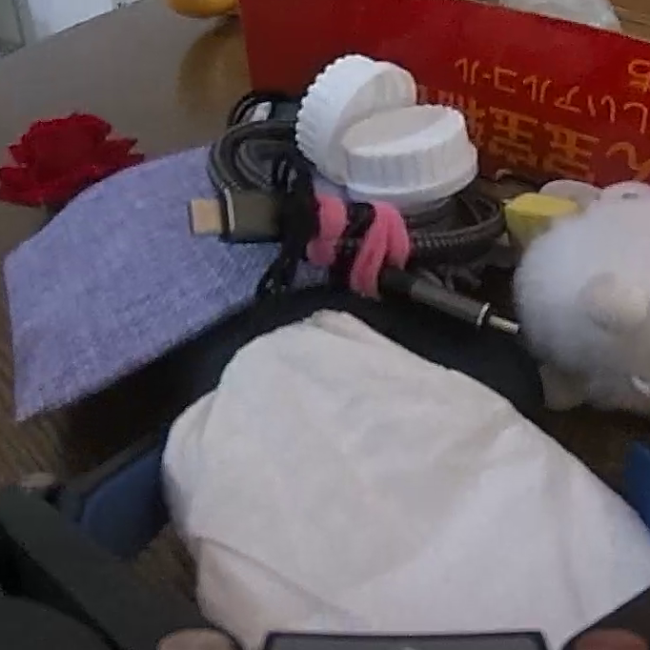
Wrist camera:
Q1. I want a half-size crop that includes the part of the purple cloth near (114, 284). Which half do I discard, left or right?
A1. right

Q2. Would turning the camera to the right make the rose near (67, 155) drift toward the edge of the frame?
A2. yes

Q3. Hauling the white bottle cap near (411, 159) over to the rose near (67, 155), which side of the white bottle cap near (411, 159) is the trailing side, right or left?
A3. right

